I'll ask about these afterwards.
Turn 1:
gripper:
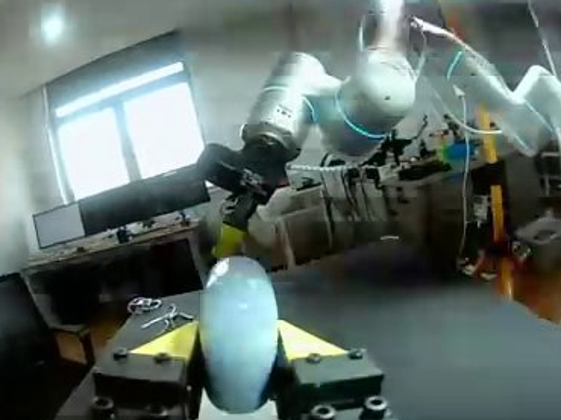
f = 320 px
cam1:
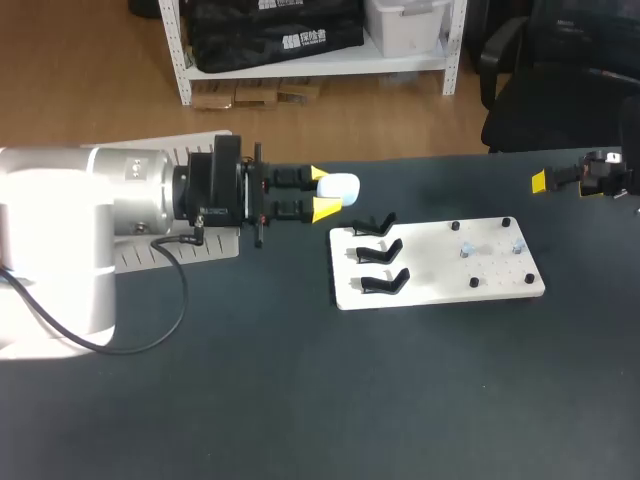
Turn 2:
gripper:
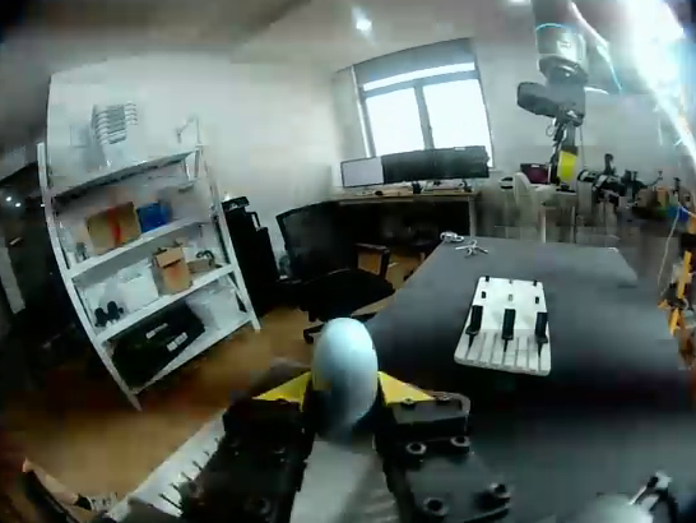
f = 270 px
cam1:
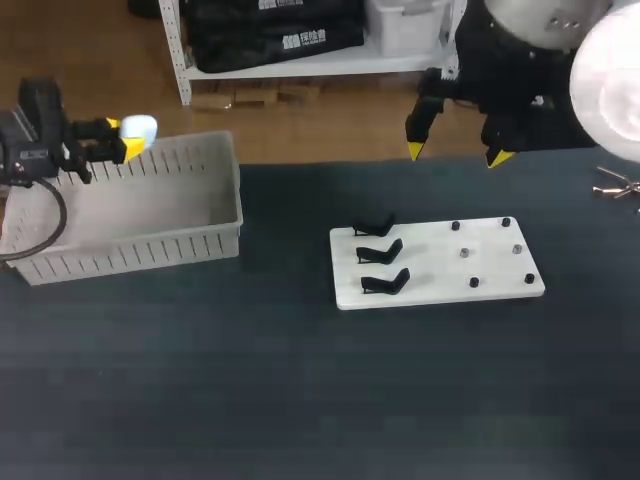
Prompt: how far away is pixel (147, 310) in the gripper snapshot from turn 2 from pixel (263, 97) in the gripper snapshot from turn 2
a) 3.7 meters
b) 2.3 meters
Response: b)

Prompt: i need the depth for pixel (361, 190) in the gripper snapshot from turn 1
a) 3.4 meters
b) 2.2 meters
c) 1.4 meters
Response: b)

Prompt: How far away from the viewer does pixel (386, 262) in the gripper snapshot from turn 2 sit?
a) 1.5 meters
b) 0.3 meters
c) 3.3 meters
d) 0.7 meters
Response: a)

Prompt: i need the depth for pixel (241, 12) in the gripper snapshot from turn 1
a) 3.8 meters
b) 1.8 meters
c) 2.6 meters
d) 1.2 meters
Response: c)

